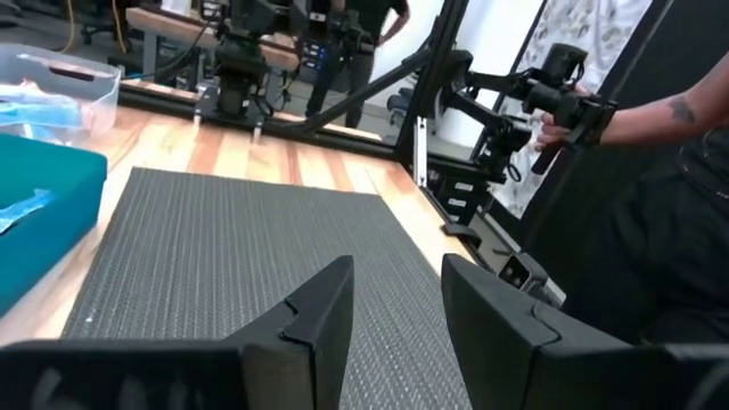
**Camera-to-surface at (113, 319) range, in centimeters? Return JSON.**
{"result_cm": 27.5}

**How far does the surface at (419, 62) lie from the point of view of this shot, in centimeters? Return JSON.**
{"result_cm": 72.0}

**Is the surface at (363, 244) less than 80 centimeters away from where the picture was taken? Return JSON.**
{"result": true}

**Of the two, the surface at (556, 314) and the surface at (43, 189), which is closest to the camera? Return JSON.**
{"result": "surface at (556, 314)"}

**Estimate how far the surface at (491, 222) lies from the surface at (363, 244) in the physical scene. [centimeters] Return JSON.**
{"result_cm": 267.4}

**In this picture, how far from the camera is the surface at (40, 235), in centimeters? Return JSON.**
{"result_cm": 26.5}

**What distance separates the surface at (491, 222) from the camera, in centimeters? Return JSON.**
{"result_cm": 295.3}

